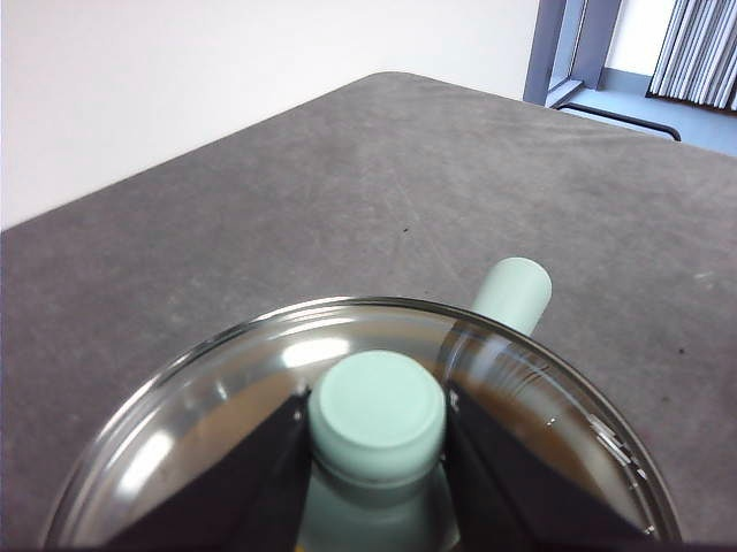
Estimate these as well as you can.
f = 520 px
Input: Roughly how much farther back than pixel <308, 408> is pixel <605, 362>? A rough figure will do. Tell me briefly.
Output: It's 26 centimetres deeper.
Input: Give me the range from the camera to pixel <620, 215>. A rough figure will do. Tell me briefly.
Output: I'd estimate 52 centimetres.
Input: Guess how far pixel <35, 406> is from the lens. A rough figure will do. Tell me briefly.
Output: Its depth is about 33 centimetres.
Input: Need depth of pixel <331, 100> from the camera. A rough figure will do. Tell me briefly.
Output: Close to 74 centimetres.
